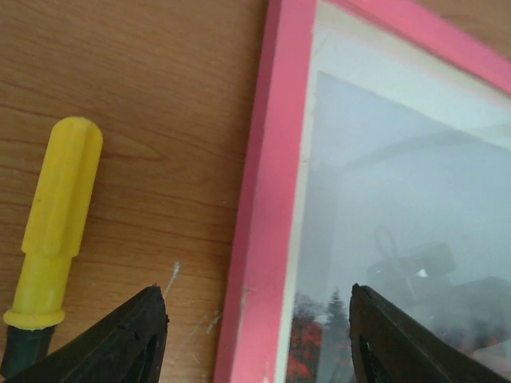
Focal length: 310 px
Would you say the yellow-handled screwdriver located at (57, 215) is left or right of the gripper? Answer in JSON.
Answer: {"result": "left"}
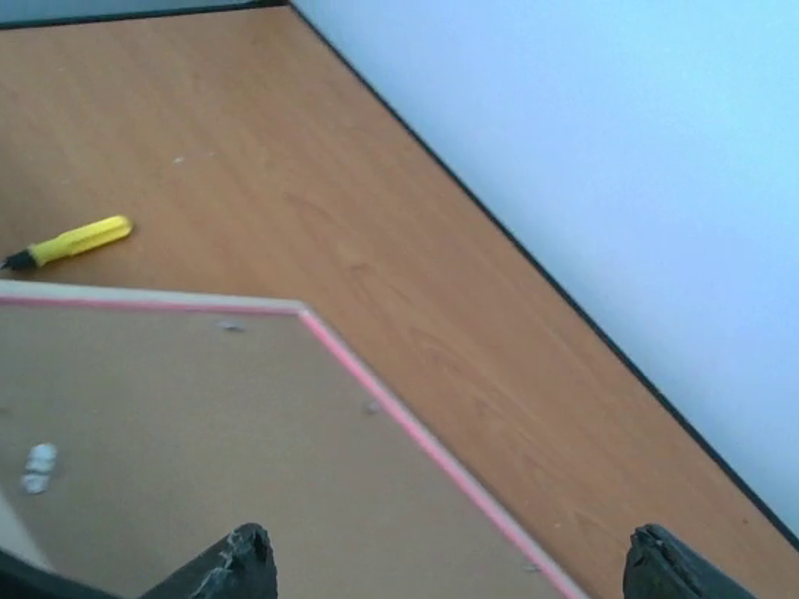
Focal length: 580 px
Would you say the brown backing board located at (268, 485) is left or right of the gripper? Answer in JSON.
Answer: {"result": "left"}
